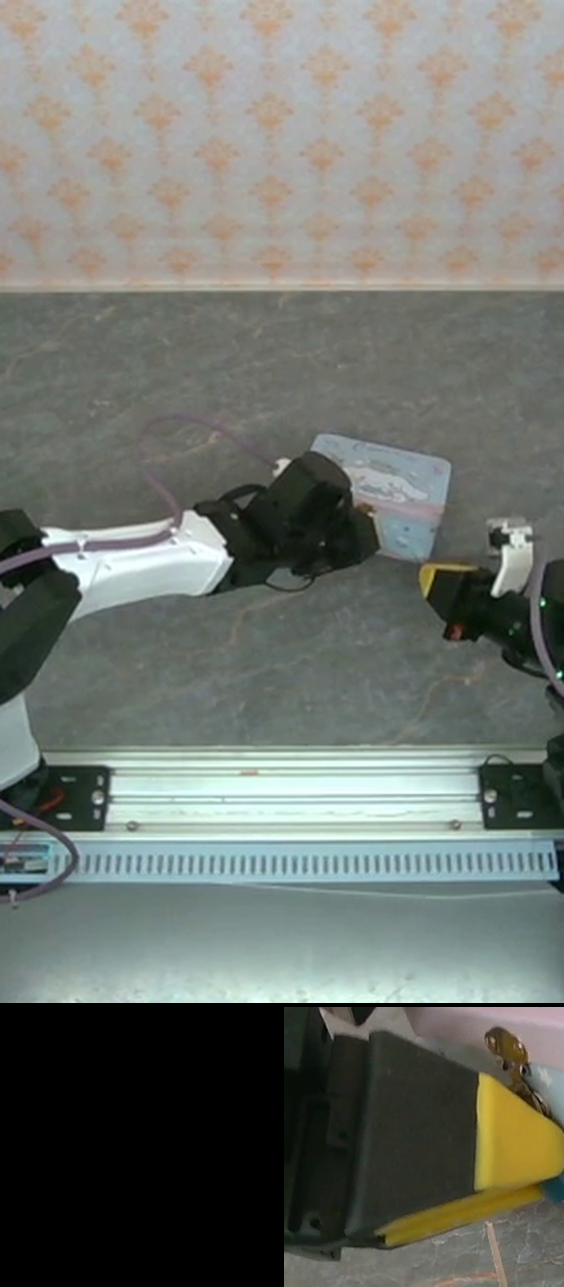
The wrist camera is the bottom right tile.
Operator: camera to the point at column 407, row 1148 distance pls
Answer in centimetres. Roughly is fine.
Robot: approx. 14 centimetres
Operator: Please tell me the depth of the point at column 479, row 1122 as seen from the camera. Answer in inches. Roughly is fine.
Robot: approx. 6 inches
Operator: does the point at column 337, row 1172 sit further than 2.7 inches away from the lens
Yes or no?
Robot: yes
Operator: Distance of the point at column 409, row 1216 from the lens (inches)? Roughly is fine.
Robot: approx. 6 inches
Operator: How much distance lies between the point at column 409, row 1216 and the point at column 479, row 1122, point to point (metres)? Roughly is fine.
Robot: approx. 0.03 metres
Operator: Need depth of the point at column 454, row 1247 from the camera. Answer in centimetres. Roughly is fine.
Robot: approx. 31 centimetres
